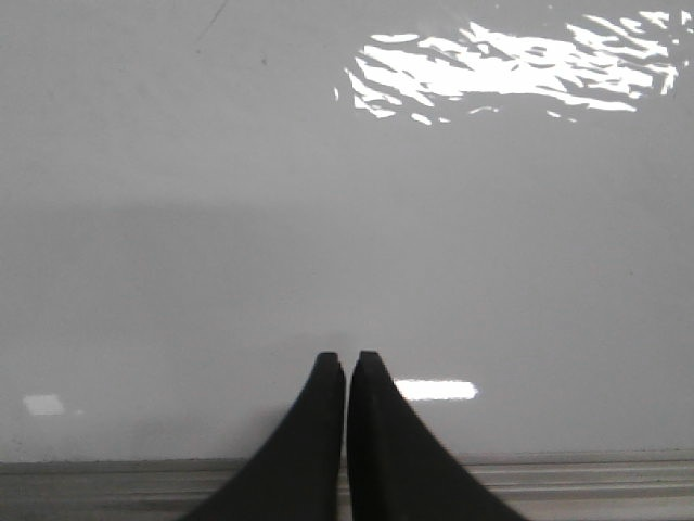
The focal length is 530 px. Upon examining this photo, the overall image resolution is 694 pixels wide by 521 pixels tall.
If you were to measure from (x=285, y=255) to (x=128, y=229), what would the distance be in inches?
1.73

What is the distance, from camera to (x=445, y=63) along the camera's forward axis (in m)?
0.160

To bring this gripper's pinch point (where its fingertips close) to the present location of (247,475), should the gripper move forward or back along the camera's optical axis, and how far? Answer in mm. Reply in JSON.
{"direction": "back", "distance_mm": 47}

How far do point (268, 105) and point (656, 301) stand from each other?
0.409 ft

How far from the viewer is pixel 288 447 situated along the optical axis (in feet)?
0.251

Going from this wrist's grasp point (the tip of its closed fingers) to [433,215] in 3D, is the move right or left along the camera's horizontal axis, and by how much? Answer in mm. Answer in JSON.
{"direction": "right", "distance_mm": 25}

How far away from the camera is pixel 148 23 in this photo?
157 mm

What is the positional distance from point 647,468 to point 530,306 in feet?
0.172

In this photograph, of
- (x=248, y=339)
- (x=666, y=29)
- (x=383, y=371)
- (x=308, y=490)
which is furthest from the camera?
(x=666, y=29)

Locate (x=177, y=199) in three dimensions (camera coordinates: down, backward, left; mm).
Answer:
(-11, -150, 48)

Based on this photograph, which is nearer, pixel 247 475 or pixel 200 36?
pixel 247 475

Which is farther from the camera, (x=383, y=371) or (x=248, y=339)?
(x=248, y=339)

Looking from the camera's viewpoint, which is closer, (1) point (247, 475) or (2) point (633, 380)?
(1) point (247, 475)

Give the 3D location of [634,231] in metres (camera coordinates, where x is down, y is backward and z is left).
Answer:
(-0.002, -0.158, -0.084)

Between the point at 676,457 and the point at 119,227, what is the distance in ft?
0.539

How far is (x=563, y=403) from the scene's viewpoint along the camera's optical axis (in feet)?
0.481

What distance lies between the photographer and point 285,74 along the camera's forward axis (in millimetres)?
157

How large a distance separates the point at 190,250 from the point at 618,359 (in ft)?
0.401

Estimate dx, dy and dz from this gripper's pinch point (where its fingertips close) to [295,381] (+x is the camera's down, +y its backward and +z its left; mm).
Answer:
(6, -29, 14)

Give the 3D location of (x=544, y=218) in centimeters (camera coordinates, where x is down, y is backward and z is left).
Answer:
(-0.6, -15.5, -5.7)

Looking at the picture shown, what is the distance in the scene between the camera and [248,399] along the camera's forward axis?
0.144 metres

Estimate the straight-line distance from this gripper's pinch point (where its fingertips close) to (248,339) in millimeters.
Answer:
40

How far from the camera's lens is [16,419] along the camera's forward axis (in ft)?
0.461

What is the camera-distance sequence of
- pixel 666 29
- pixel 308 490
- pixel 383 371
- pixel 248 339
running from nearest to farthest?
pixel 308 490 → pixel 383 371 → pixel 248 339 → pixel 666 29

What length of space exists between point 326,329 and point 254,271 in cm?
2.6

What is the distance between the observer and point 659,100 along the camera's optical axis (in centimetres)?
16.5

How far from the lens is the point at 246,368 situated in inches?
5.71
